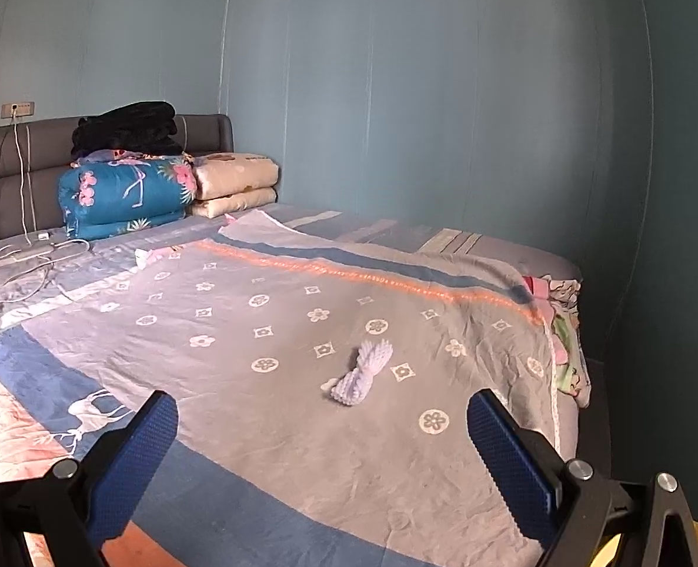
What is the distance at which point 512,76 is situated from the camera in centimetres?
136.6

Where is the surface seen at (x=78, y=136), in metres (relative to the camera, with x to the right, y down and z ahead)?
(-1.233, -0.695, 1.220)

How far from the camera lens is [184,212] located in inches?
66.91

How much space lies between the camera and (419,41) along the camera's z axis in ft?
5.050

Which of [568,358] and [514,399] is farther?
[568,358]

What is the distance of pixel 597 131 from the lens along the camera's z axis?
4.039 feet

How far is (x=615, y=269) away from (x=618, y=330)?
283 mm

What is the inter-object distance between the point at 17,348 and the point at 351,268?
84.9 cm

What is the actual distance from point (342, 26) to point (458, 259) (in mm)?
1633

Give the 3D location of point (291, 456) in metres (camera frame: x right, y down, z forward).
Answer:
(-0.067, 0.211, 0.400)

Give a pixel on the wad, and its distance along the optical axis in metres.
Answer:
(360, 373), 0.528 metres

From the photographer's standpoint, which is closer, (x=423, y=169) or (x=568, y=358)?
(x=568, y=358)

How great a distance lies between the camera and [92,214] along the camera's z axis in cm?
119.9

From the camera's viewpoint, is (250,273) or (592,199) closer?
(250,273)

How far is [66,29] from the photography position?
1203mm

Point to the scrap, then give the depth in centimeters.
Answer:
[144,258], 96.4 centimeters

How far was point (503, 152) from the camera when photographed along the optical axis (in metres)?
1.514

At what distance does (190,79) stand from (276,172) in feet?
3.304

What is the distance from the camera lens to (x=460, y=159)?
5.374 ft
